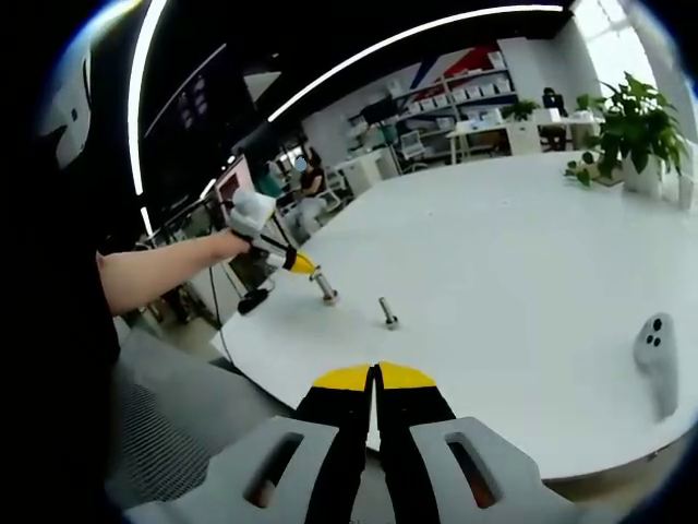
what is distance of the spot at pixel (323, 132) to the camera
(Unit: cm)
536.9 centimeters

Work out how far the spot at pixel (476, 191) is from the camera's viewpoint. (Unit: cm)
67.0 centimeters

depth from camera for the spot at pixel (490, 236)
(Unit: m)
0.443 meters

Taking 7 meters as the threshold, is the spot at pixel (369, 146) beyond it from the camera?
no

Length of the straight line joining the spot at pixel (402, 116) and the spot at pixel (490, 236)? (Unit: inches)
218.7 inches

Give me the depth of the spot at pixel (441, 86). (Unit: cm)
391.1 centimeters

